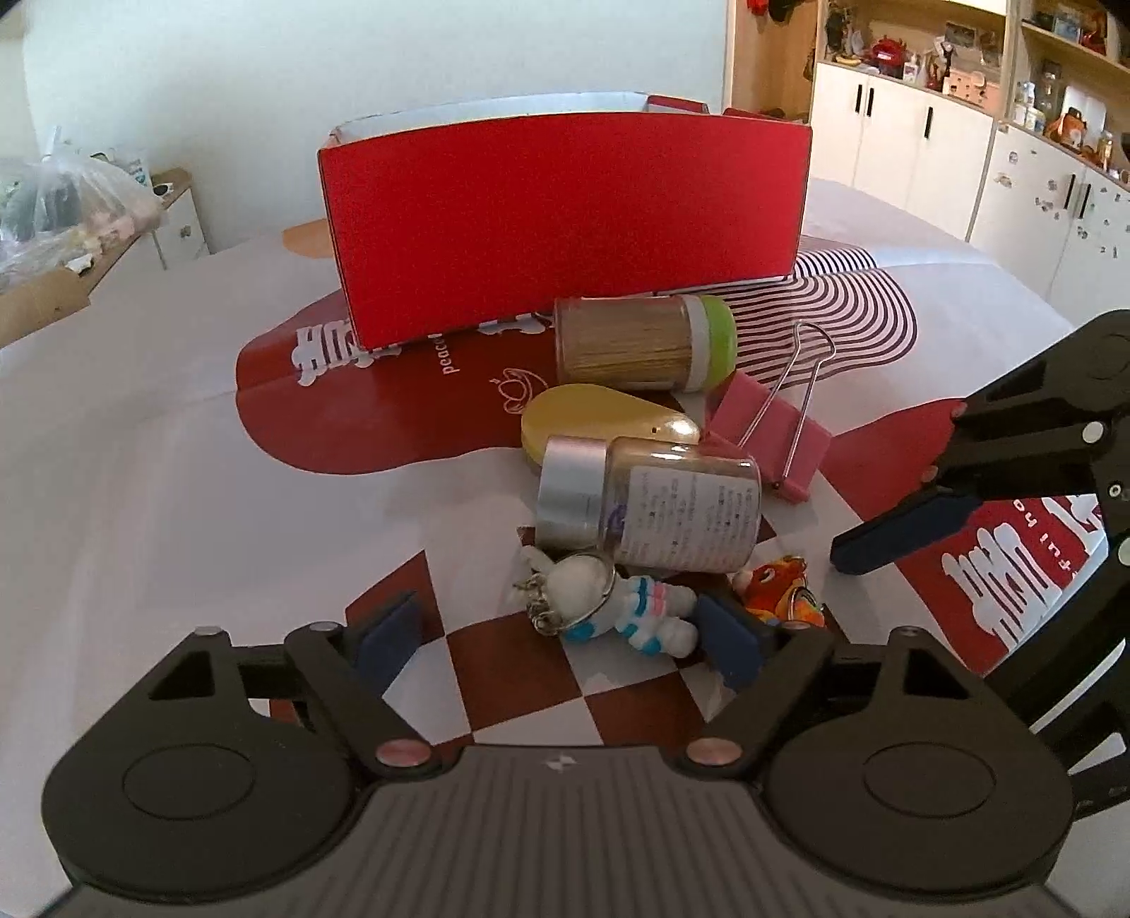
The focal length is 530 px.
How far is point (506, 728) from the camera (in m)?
0.133
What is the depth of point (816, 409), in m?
0.235
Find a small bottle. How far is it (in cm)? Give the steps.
Location: (645, 501)
Edges: (538, 495), (759, 512)
Apparent span = √((759 - 538)² + (512 - 495)²) = 222 px
Actual span ≈ 6.6 cm
Depth = focal length · actual span / apparent span = 530 · 6.6 / 222 = 15.8 cm
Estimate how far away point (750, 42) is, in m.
2.095
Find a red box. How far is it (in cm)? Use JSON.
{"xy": [520, 205], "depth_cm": 22.8}
